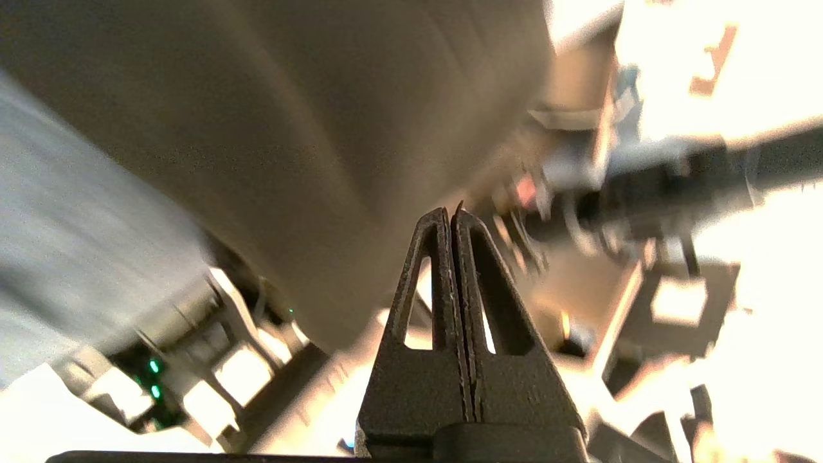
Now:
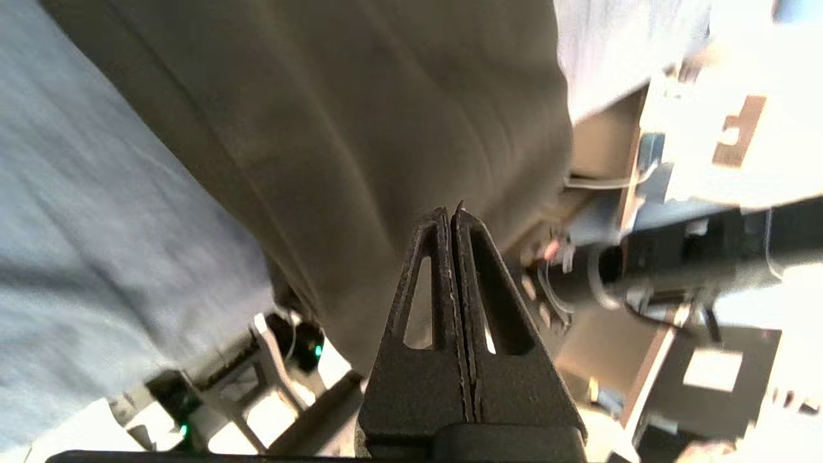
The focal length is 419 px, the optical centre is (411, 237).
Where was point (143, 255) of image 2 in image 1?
[20, 225]
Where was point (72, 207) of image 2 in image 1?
out of view
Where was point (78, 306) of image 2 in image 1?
out of view
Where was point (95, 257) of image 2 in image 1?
out of view
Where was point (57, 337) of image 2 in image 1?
out of view
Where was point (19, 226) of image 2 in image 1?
out of view
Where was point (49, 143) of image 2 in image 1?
out of view
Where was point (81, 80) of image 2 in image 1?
out of view
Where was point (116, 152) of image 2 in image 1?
out of view
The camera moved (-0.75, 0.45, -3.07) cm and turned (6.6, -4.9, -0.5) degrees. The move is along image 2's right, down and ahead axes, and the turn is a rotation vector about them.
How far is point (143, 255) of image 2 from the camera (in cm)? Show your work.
Same point in image 1: (20, 225)
Lens distortion: small
With the camera's turn undone = (20, 225) rotated by (-6.6, 4.9, 0.5) degrees = (81, 269)
Disparity in x = 81 - 143 = -62 px
Pixels from centre = 81 - 411 = -330 px
Depth = (focal length * move right - pixels from centre * move ahead) / disparity = (419 * (-0.75) - (-330) * (-3.07)) / (-62) = (-314.25 - 1013.1) / (-62) = -1327.35 / (-62) = 21.4 cm
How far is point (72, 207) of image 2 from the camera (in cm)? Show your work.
Same point in image 1: out of view, so can't triangulate
Depth ≈ 18.0 cm
